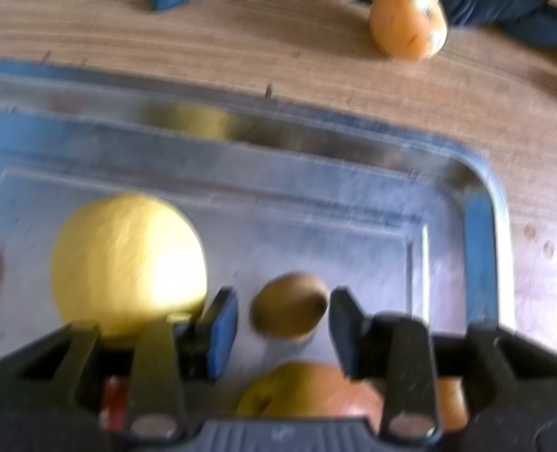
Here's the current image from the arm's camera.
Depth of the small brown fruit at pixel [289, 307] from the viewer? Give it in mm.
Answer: 168
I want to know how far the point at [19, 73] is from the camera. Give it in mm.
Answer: 176
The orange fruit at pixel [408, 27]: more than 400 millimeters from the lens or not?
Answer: no
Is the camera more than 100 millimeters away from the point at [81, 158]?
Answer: yes
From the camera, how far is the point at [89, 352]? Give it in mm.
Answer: 84
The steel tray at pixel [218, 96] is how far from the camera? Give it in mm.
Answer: 193
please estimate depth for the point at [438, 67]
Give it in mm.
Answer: 245
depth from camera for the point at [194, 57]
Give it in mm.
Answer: 215
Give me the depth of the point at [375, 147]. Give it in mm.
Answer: 206
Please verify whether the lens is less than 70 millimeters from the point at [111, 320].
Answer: no
